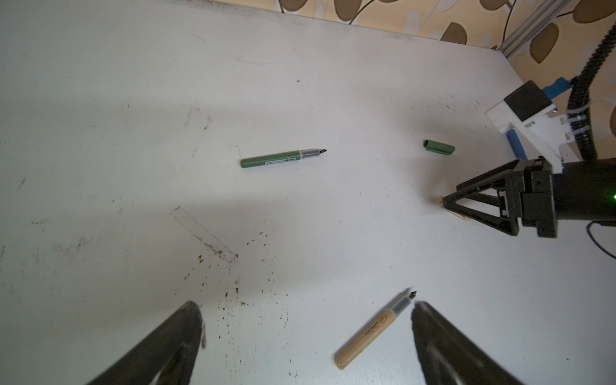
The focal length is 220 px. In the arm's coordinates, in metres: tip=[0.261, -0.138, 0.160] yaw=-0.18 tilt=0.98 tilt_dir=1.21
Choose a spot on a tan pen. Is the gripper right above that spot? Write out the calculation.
Tan pen: pixel (383, 320)
Where the gripper would land: (267, 315)
Gap right in the image ≈ 0.128 m
Gap up in the image ≈ -0.005 m
Image right, in the arm's axes = (cos(yaw), sin(yaw)) = (cos(-0.18), sin(-0.18)) = (0.984, -0.179)
Image up, in the arm's axes = (-sin(yaw), cos(yaw)) = (0.179, 0.984)
Move = gap right × image right + gap up × image up = 0.128 × (0.984, -0.179) + (-0.005) × (0.179, 0.984) = (0.125, -0.028) m
Goal = tip + move = (0.261, -0.138) + (0.125, -0.028) = (0.386, -0.166) m
Distance to move = √(0.125² + (-0.028)²) = 0.128 m
Lined up (within 0.02 m)? 0.128 ≥ 0.02, so no
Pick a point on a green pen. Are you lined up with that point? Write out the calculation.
Green pen: pixel (285, 157)
Where the gripper would land: (267, 315)
Gap right in the image ≈ 0.009 m
Gap up in the image ≈ 0.178 m
Image right, in the arm's axes = (cos(yaw), sin(yaw)) = (cos(-0.18), sin(-0.18)) = (0.984, -0.179)
Image up, in the arm's axes = (-sin(yaw), cos(yaw)) = (0.179, 0.984)
Move = gap right × image right + gap up × image up = 0.009 × (0.984, -0.179) + 0.178 × (0.179, 0.984) = (0.041, 0.174) m
Goal = tip + move = (0.261, -0.138) + (0.041, 0.174) = (0.302, 0.036) m
Distance to move = √(0.041² + 0.174²) = 0.179 m
Lined up (within 0.02 m)? 0.179 ≥ 0.02, so no
